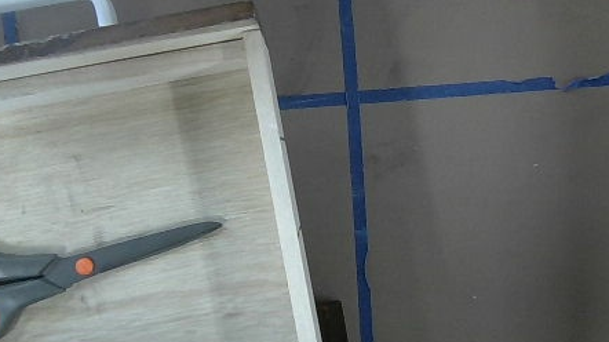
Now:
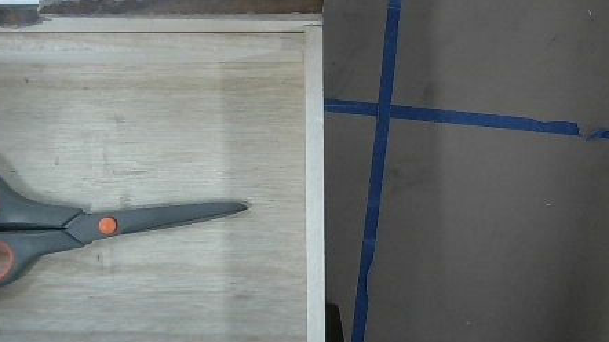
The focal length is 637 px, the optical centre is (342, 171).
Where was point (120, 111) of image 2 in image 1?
[77, 149]
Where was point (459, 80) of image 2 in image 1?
[424, 54]
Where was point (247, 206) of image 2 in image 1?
[221, 223]
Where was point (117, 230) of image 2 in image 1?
[95, 270]
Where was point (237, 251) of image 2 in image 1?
[220, 270]
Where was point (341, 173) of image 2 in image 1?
[320, 168]
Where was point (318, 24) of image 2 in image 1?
[254, 28]
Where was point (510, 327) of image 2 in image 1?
[518, 294]
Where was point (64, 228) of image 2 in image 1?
[42, 276]
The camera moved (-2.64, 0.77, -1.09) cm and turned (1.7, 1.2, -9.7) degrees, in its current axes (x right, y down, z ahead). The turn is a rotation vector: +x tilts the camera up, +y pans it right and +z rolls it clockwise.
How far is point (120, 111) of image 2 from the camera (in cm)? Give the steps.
Same point in image 1: (77, 149)
Lens distortion: small
Corrected for the turn = (77, 149) rotated by (-1.7, -1.2, 9.7) degrees = (68, 122)
Disparity in x = 68 - 120 = -52 px
Pixels from centre = 68 - 342 = -274 px
Depth = (focal length * move right - pixels from centre * move ahead) / disparity = (637 * (-2.64) - (-274) * (-1.09)) / (-52) = (-1681.68 - 298.66) / (-52) = -1980.34 / (-52) = 38.1 cm
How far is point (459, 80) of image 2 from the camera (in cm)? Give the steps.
Same point in image 1: (424, 54)
Lens distortion: small
Corrected for the turn = (424, 54) rotated by (-1.7, -1.2, 9.7) degrees = (427, 88)
Disparity in x = 427 - 459 = -32 px
Pixels from centre = 427 - 342 = 85 px
Depth = (focal length * move right - pixels from centre * move ahead) / disparity = (637 * (-2.64) - 85 * (-1.09)) / (-32) = (-1681.68 - (-92.65)) / (-32) = -1589.03 / (-32) = 49.7 cm
